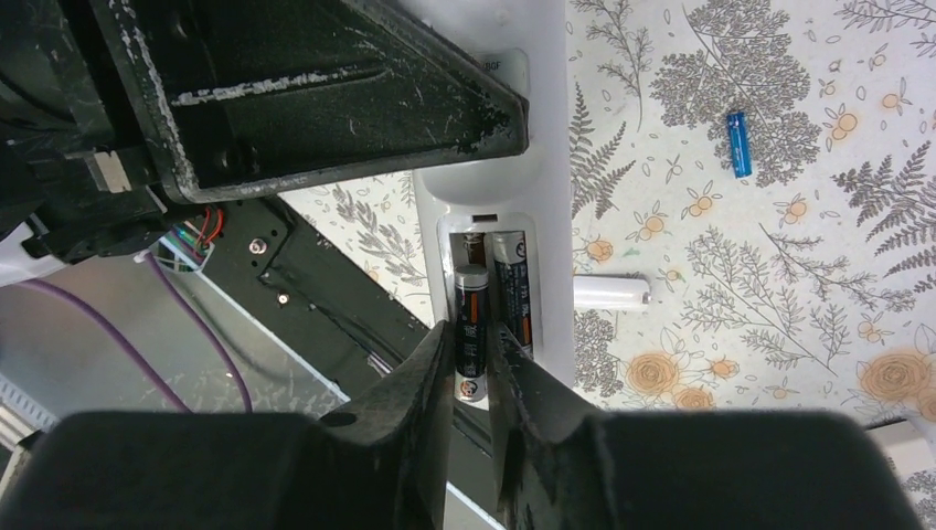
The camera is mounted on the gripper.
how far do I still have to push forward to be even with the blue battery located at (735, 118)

19.4 centimetres more.

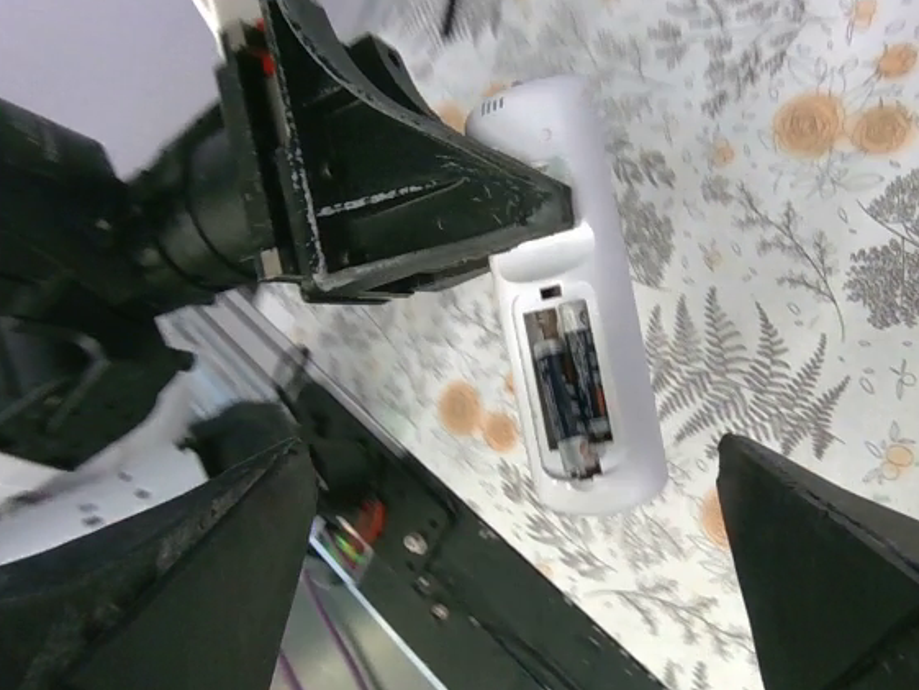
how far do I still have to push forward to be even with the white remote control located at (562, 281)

8.2 centimetres more.

